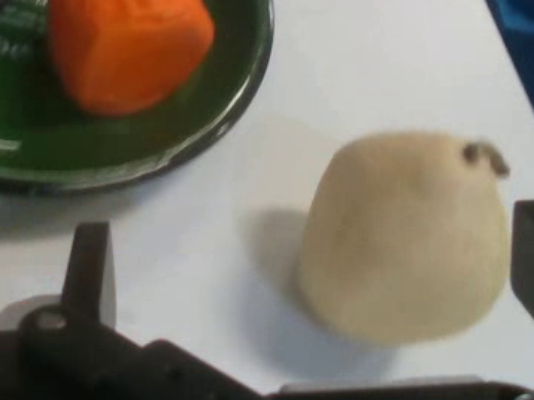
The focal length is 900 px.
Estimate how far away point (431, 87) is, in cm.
45.4
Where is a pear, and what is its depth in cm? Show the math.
Pixel: (404, 242)
Edge pixels: (403, 133), (403, 342)
Apparent span = 342 − 133 = 209 px
Real span ≈ 7.6 cm
Distance = focal length × real span / apparent span = 900 × 7.6 / 209 = 32.7 cm
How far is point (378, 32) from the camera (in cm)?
46.5
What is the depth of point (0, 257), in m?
0.324
